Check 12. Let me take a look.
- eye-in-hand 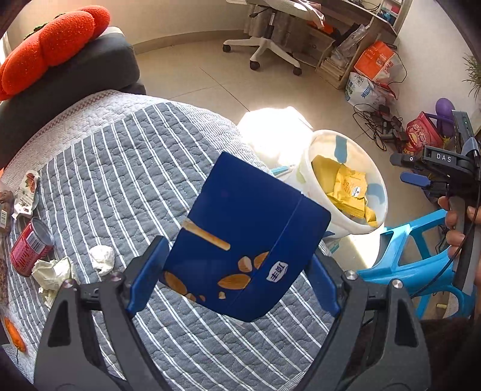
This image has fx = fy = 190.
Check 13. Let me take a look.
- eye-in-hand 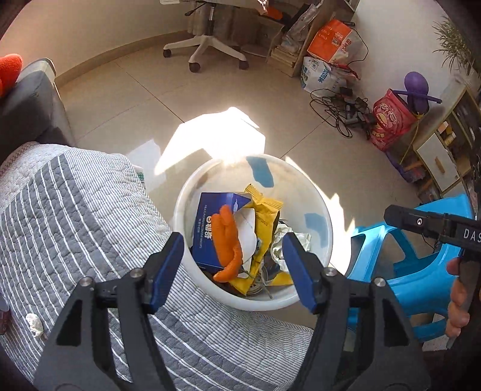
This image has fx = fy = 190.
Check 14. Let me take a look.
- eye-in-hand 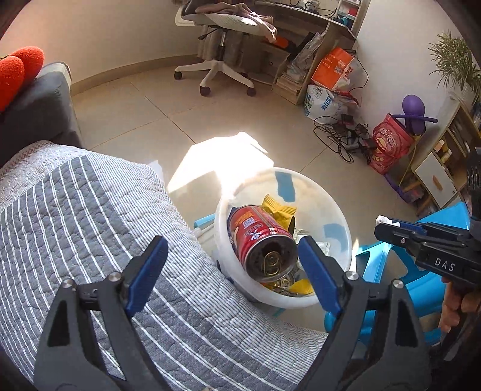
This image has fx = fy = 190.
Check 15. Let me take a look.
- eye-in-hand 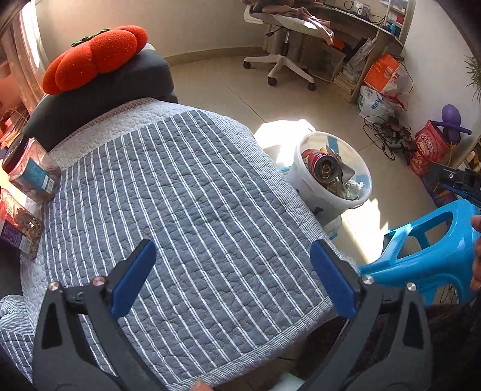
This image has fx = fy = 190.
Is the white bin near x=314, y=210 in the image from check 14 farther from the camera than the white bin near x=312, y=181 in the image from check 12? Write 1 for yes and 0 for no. 1
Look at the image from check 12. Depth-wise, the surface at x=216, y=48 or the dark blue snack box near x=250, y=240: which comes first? The dark blue snack box near x=250, y=240
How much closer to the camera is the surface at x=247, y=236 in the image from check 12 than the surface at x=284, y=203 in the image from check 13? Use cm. 22.5 centimetres
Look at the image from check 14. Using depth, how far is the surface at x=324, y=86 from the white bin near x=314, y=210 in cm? ~102.9 centimetres
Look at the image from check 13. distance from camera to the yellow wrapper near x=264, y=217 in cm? ~23.1 centimetres
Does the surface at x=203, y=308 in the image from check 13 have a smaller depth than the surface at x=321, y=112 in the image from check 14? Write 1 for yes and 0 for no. 1
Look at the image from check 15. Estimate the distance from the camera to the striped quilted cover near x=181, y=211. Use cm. ~28.4 centimetres
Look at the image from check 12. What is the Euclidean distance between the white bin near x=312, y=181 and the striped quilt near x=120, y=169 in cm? ~26.0 centimetres
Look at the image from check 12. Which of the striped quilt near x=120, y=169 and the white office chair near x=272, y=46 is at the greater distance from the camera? The white office chair
